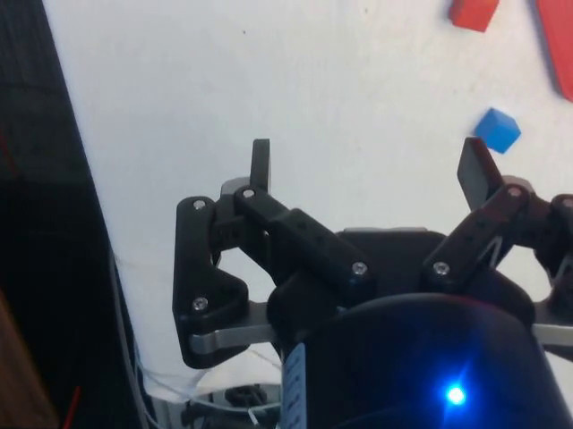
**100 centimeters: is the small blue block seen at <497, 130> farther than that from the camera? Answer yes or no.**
no

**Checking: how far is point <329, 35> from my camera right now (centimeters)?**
approximately 51.0 centimeters

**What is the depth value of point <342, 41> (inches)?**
approximately 20.2 inches

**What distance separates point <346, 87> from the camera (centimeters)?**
approximately 54.3 centimeters

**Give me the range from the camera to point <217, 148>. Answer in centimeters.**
approximately 59.4 centimeters

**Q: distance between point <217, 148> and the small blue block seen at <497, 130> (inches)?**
approximately 11.4 inches

